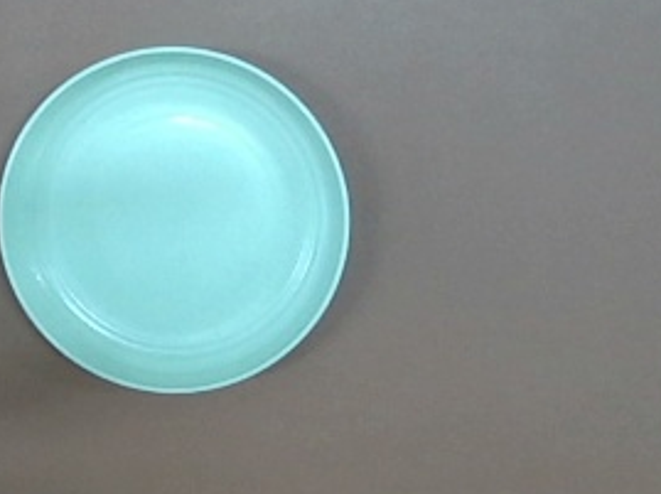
will need to grip the plate, how wide is it
Roughly is fine. Say it as you would aloud. Answer: twenty centimetres
How far away from the viewer does the plate sit? Roughly is fine. Say it as you would aloud. Answer: fifty-five centimetres
